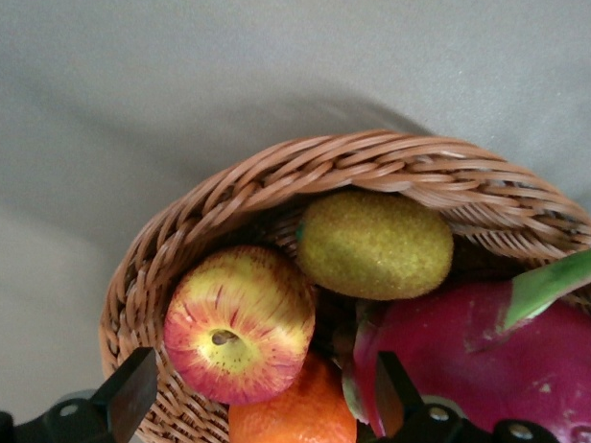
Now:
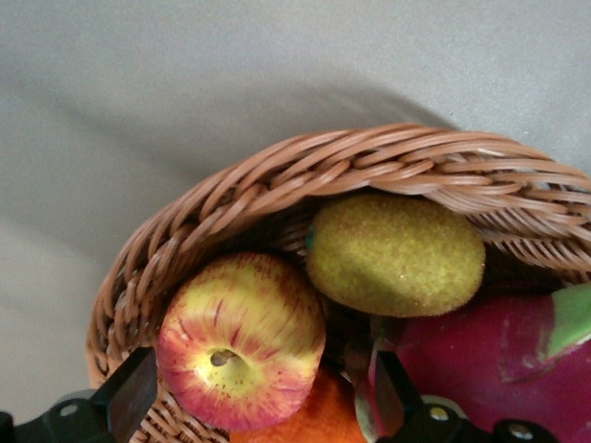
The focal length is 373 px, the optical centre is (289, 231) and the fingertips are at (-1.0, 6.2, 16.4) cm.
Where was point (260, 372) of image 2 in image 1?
[256, 349]
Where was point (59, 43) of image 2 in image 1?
[74, 57]
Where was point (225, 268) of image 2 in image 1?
[224, 259]
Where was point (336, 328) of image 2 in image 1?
[325, 316]
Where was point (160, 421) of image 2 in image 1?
[164, 402]
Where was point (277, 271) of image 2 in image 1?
[271, 261]
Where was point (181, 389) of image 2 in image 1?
[186, 367]
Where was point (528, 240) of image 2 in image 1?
[493, 232]
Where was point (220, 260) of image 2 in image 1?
[219, 252]
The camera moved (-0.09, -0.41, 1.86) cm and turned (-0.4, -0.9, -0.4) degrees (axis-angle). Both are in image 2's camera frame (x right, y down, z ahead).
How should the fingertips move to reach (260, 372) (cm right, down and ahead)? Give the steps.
Same point in image 1: (256, 349)
Lens distortion: small
Corrected for the turn = (256, 349) rotated by (0.4, 0.9, 0.4) degrees = (261, 346)
Disparity in y = 346 - 372 = -26 px
Pixels from centre = 346 - 231 = 115 px
Depth = (focal length · move down - pixels from centre · move ahead) / disparity = (373 · (-0.41) - 115 · 1.86) / (-26) = (-152.93 - 213.9) / (-26) = -366.83 / (-26) = 14.1 cm
Right of the camera = (x - centre x) · depth / focal length = (260 - 289) · 14.1 / 373 = -1.1 cm
Down from the camera = (y - centre y) · depth / focal length = (372 - 231) · 14.1 / 373 = 5.3 cm
From the fingertips = (right, down, depth) - fingertips = (-1.1, 5.3, 14.1) - (-1.0, 6.2, 16.4) = (-0.1, -0.9, -2.3) cm
Would closing now pinch that exact spot? maybe
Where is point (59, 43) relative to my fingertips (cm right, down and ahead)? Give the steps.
Same point in image 1: (74, 57)
Lens distortion: small
Corrected for the turn = (74, 57) rotated by (0.4, 0.9, 0.4) degrees = (82, 54)
Disparity in x = 82 - 59 = 23 px
Pixels from centre = 82 - 289 = -207 px
Depth = (focal length · move right - pixels from centre · move ahead) / disparity = (373 · (-0.09) - (-207) · 1.86) / 23 = (-33.57 - (-385.02)) / 23 = 351.45 / 23 = 15.3 cm
Right of the camera = (x - centre x) · depth / focal length = (59 - 289) · 15.3 / 373 = -9.4 cm
Down from the camera = (y - centre y) · depth / focal length = (43 - 231) · 15.3 / 373 = -7.7 cm
From the fingertips = (right, down, depth) - fingertips = (-9.4, -7.7, 15.3) - (-1.0, 6.2, 16.4) = (-8.4, -13.9, -1.1) cm
Would closing now pinch that exact spot? no
